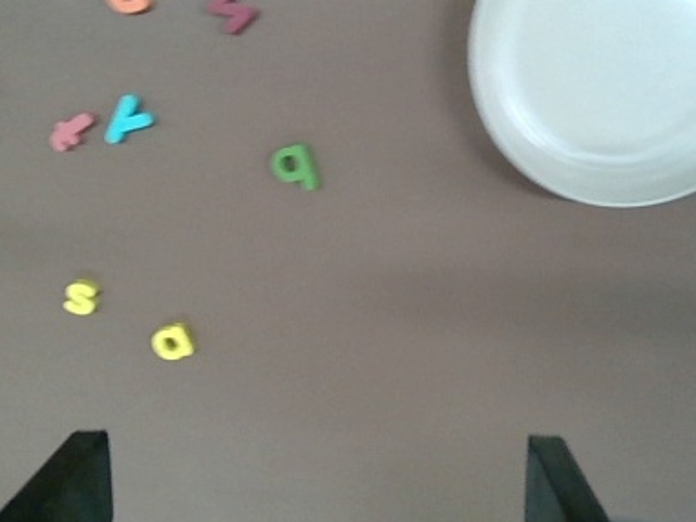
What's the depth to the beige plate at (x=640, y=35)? 42.0 centimeters
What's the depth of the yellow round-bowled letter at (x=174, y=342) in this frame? 53.3 centimeters
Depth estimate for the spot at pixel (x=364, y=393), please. 53.6 centimeters
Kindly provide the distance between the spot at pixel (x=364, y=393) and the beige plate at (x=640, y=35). 31.3 centimeters
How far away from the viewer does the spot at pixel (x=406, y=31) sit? 43.7 centimeters
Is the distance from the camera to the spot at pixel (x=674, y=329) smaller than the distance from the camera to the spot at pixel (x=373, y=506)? yes
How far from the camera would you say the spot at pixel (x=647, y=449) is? 53.3 centimeters
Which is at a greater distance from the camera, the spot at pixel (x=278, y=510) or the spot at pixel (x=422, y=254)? the spot at pixel (x=278, y=510)
